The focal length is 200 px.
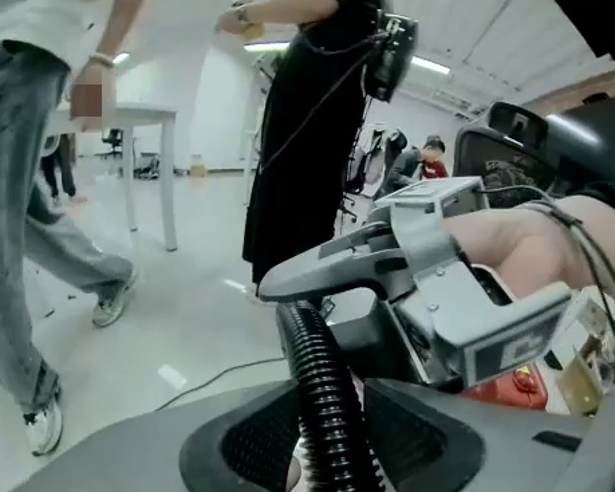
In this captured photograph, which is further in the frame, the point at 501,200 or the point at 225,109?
the point at 225,109

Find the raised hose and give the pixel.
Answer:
(331, 461)

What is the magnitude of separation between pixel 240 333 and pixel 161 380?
32.9 centimetres

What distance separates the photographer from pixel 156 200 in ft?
6.847

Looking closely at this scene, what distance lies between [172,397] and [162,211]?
1000 mm

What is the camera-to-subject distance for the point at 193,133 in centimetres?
351.8

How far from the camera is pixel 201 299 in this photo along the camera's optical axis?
0.868m

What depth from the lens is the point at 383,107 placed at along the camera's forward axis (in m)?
4.276

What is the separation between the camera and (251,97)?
4211mm

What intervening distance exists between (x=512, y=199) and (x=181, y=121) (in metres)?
4.636

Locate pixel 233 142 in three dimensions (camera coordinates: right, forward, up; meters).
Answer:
(-1.655, 4.348, 2.325)

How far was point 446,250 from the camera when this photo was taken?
0.096 metres

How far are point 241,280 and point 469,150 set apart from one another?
1.352 meters

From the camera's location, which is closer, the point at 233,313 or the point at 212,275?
the point at 233,313

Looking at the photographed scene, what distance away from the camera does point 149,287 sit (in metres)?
0.865

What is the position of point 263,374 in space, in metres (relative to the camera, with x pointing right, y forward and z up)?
(-0.158, 0.589, -0.422)

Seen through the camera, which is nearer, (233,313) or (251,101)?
(233,313)

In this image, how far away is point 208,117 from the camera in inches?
141.93
